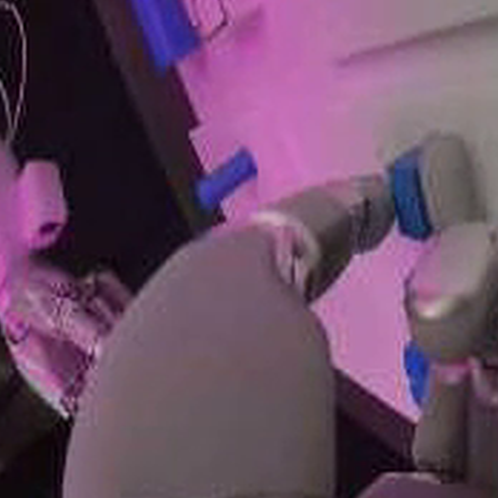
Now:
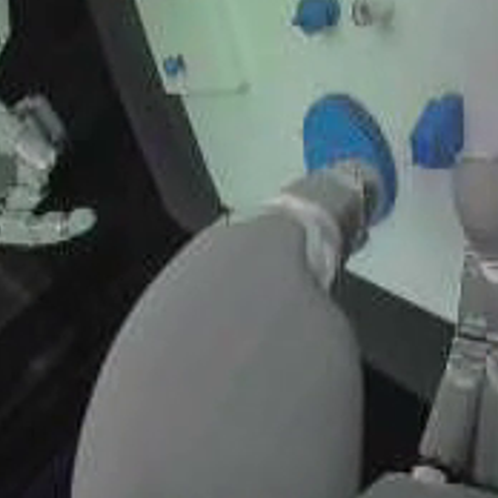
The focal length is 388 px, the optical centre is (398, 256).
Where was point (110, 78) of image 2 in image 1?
[173, 201]
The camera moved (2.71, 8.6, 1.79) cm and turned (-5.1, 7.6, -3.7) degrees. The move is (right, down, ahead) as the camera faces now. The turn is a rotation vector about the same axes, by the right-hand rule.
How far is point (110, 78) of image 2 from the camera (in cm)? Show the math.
Match in image 1: (173, 201)
Lens distortion: too large to triangulate
Depth ≈ 52.5 cm
